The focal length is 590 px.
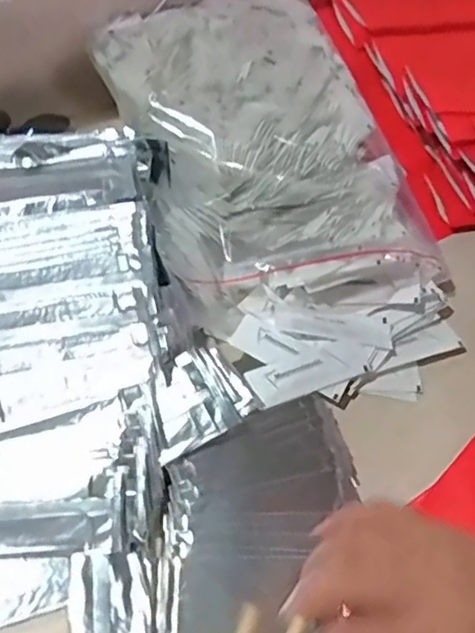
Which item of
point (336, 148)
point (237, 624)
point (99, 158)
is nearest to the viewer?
point (237, 624)

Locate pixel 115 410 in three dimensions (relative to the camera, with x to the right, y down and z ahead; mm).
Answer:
(-82, 63, 398)

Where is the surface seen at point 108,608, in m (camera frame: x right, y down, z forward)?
(-0.076, 0.172, 0.349)

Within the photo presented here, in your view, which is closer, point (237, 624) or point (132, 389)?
point (237, 624)

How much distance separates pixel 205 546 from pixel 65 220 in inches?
9.27

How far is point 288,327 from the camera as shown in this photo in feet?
1.503

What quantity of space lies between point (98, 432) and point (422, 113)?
42.2 centimetres

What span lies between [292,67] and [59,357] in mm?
331

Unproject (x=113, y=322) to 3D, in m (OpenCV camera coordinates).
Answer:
(-0.085, 0.004, 0.407)

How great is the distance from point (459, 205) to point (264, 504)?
357mm

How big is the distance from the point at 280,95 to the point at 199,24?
0.396 feet

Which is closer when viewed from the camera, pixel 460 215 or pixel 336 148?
pixel 336 148

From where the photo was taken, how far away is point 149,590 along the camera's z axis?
1.168ft

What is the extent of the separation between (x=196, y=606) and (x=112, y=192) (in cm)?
27.9

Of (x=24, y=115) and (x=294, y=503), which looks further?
(x=24, y=115)

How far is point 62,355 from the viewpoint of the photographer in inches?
15.81

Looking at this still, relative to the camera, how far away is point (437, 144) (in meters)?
0.567

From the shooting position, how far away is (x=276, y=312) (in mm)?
466

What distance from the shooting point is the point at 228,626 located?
0.350 metres

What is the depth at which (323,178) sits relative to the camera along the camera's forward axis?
1.571 ft

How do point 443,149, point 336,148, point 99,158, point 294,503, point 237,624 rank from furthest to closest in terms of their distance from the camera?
point 443,149, point 336,148, point 99,158, point 294,503, point 237,624

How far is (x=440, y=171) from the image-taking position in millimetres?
576

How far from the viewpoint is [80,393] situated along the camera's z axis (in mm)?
403
